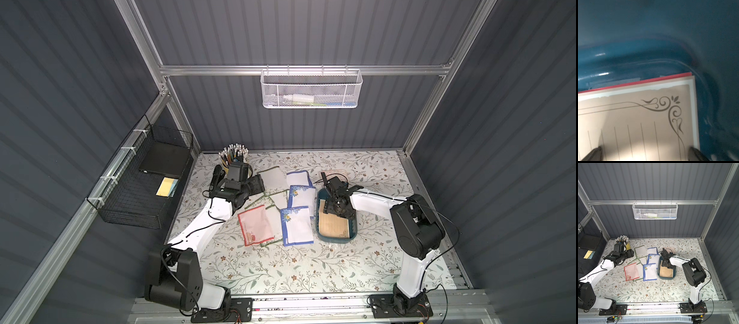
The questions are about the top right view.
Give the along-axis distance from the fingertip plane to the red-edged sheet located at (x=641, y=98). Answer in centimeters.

1.7 centimeters

